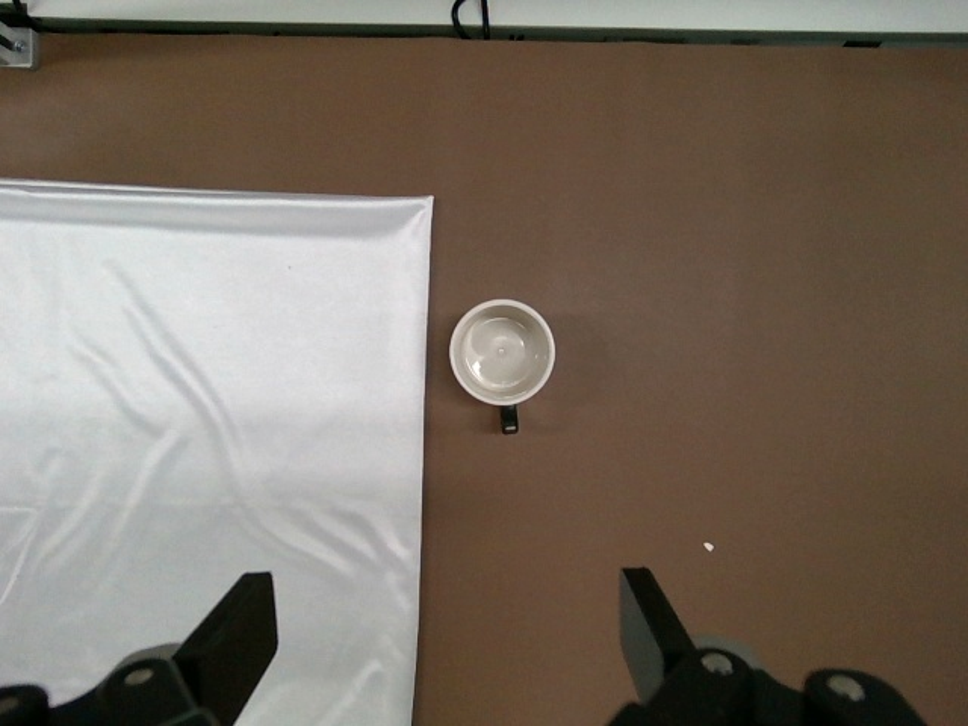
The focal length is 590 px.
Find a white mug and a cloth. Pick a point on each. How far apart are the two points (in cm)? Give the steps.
White mug: at (502, 344), depth ≈ 60.7 cm
Cloth: at (214, 351), depth ≈ 61.3 cm
Offset in the image plane ≈ 30.4 cm
Depth offset = 61.3 − 60.7 = 0.6 cm
Distance = √(offset in the image plane² + depth offset²) = √(30.4² + 0.6²) = 30.4 cm
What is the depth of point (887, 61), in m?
0.596
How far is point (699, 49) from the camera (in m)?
0.601
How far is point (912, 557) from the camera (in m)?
0.598
